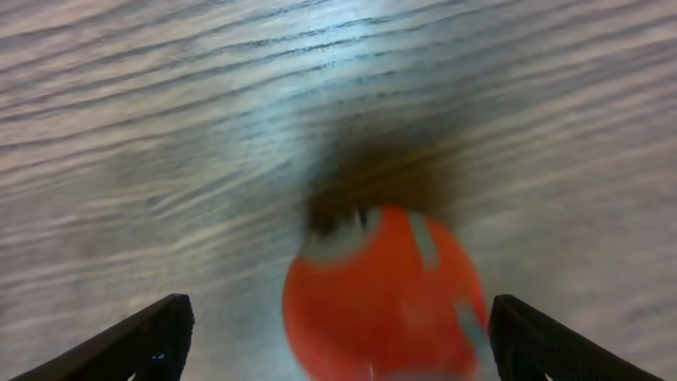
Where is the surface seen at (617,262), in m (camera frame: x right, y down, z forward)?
(0.105, 0.028, 0.127)

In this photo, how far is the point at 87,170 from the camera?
13.0 centimetres

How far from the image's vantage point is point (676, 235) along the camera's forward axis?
0.124 metres

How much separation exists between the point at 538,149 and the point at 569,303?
63 millimetres

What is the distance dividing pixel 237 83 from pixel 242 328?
0.321 feet

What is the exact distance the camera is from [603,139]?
117 millimetres

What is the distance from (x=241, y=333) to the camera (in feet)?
0.469

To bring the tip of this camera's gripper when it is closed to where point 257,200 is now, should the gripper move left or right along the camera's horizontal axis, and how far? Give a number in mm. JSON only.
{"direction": "left", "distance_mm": 29}

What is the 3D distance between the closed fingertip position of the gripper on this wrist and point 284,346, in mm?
61

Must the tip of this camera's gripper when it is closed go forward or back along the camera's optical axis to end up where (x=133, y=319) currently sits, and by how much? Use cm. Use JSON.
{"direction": "back", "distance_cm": 1.9}

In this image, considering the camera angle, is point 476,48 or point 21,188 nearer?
point 476,48

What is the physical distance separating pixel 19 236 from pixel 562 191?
211 mm

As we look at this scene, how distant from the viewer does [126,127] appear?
125mm

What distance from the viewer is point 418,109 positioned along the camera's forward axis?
118 millimetres

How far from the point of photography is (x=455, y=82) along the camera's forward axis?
116 millimetres

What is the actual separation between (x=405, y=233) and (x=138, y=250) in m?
0.106

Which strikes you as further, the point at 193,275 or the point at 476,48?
the point at 193,275

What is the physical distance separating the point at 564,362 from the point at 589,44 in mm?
100

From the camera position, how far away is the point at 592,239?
126 millimetres

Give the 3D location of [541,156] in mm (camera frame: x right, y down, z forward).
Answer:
(72, -12, 120)

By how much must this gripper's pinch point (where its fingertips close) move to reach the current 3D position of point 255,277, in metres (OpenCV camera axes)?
(-0.032, 0.000, 0.042)

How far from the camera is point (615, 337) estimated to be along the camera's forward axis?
13.4 cm

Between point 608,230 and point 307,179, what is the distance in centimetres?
11.2

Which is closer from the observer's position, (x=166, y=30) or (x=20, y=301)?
(x=166, y=30)

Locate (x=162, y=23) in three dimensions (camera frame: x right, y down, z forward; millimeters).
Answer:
(-59, -57, 116)
